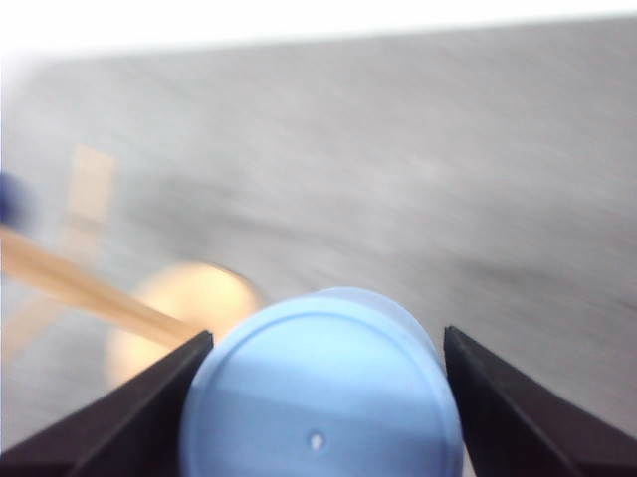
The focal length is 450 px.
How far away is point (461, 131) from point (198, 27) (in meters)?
0.436

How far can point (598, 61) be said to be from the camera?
0.403 meters

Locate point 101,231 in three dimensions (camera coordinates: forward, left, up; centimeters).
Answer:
(55.2, 27.6, 0.8)

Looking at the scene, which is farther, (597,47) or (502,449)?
(597,47)

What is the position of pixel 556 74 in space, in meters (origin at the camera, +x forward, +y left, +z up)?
(0.413, -0.209, 0.149)

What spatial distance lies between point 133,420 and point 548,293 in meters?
0.308

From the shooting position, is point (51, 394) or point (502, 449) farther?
point (51, 394)

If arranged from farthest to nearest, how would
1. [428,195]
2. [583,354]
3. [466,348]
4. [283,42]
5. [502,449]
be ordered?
1. [283,42]
2. [428,195]
3. [583,354]
4. [466,348]
5. [502,449]

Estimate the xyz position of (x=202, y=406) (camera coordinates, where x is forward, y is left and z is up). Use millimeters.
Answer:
(89, 24, -33)

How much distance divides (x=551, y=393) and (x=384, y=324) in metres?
0.037

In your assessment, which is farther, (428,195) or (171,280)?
(171,280)

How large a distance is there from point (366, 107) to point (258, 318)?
1.401 ft

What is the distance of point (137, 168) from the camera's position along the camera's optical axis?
58.6 cm

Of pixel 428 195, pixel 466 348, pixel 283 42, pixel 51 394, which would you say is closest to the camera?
pixel 466 348

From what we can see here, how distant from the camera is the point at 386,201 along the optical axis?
0.415 metres

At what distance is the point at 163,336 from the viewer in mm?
368

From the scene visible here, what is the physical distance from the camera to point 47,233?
0.592 m

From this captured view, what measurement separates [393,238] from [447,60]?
215 mm

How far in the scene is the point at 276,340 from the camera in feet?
0.294

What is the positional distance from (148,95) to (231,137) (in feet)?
0.667

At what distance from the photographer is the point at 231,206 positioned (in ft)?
1.599

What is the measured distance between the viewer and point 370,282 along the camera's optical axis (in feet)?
1.245

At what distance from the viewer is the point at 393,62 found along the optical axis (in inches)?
19.78
